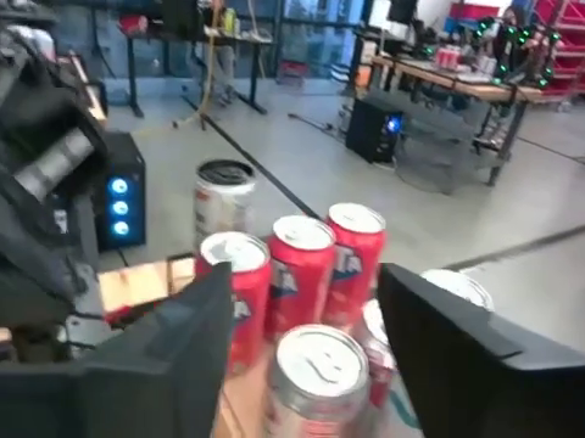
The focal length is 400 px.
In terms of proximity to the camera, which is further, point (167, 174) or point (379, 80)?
point (379, 80)

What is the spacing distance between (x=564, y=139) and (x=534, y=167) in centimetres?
107.6

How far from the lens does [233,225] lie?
371 mm

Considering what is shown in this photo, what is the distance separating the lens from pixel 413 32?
11.088ft

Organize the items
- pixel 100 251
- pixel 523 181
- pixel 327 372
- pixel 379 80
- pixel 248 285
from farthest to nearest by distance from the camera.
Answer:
pixel 379 80
pixel 523 181
pixel 100 251
pixel 248 285
pixel 327 372

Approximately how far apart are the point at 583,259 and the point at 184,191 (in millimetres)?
2546

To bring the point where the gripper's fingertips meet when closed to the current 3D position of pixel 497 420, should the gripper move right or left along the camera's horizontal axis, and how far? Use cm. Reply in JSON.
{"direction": "right", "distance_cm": 2.5}

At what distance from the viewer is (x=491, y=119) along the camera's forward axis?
3477mm

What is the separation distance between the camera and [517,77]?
2.95 metres

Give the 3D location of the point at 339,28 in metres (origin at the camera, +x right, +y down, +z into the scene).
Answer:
(0.578, -2.371, 4.910)

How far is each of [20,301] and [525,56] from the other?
3.68 metres

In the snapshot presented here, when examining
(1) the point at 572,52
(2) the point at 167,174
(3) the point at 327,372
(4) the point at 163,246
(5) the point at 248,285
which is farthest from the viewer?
(1) the point at 572,52

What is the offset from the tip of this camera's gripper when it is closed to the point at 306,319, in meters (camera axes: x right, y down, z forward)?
(0.006, 0.078, 0.268)

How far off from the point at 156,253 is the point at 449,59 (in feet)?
8.45

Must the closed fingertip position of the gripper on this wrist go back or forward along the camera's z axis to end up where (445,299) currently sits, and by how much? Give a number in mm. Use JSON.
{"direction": "back", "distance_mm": 27}

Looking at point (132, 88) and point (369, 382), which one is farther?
point (132, 88)

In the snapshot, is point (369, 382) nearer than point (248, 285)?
Yes

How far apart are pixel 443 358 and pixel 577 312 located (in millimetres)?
2464

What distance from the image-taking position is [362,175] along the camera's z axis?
10.424 ft

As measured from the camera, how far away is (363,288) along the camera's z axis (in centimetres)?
41.3

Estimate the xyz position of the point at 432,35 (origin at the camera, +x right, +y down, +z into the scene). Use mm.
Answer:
(1158, -1526, 3307)

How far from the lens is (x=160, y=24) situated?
3.33 meters

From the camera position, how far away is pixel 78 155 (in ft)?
0.73

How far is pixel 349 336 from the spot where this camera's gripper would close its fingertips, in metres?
0.16

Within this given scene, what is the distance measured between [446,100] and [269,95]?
84.03 inches

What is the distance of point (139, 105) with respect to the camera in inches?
158.51

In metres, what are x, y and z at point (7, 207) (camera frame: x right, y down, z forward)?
(-0.129, -0.005, 0.173)
